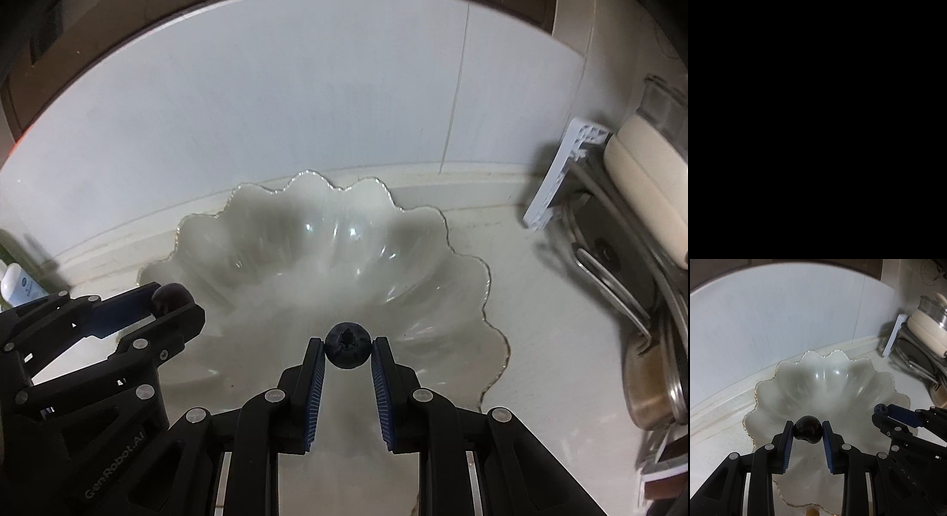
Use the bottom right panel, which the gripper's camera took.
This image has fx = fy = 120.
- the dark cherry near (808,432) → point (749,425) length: 0.096 metres
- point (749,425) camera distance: 0.144 metres
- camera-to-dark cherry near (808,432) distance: 0.105 metres
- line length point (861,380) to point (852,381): 0.020 metres
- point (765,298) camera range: 0.123 metres
